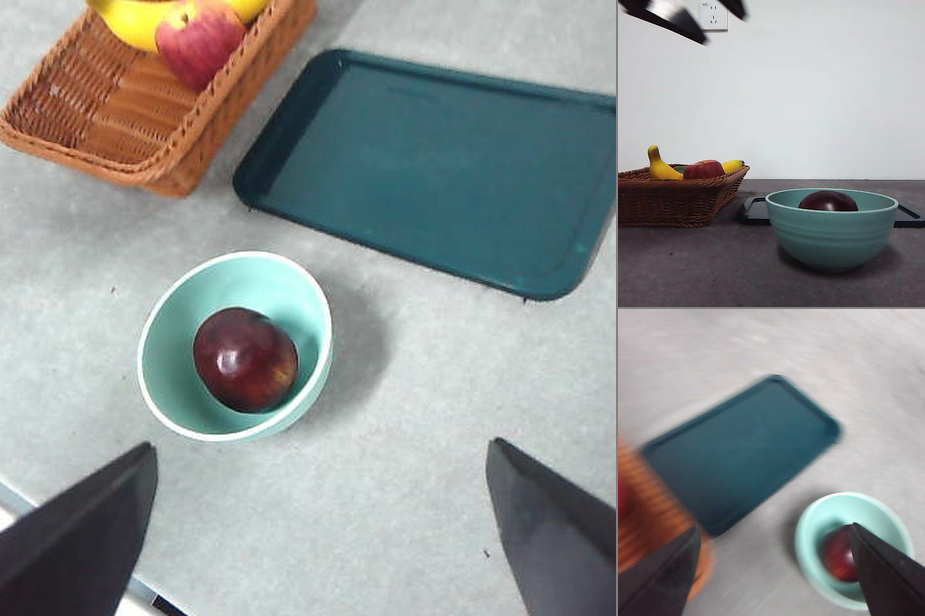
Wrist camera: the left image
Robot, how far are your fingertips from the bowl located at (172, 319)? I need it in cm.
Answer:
~28.4 centimetres
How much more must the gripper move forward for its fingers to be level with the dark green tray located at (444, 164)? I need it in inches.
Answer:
~13.1 inches
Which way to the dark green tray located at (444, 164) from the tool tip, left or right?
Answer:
Right
